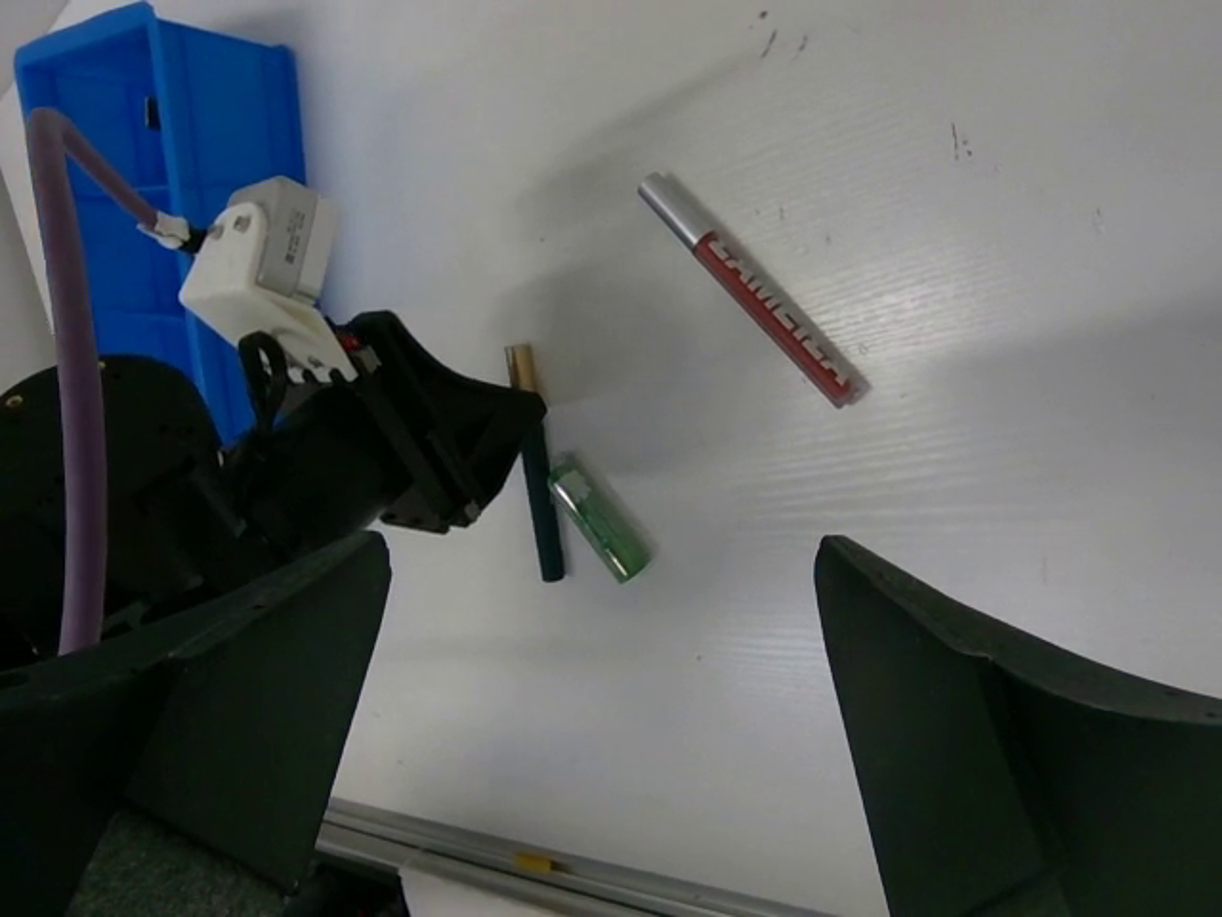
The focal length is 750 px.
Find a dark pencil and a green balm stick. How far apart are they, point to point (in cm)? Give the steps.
Dark pencil: at (520, 358), depth ≈ 39.7 cm
Green balm stick: at (592, 511), depth ≈ 38.6 cm
Gap in the image plane ≈ 8.9 cm
Depth gap = 39.7 − 38.6 = 1.1 cm
Total distance = √(gap in the image plane² + depth gap²) = √(8.9² + 1.1²) = 9.0 cm
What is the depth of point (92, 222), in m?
0.540
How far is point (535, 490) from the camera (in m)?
0.407
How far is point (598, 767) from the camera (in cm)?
44.2
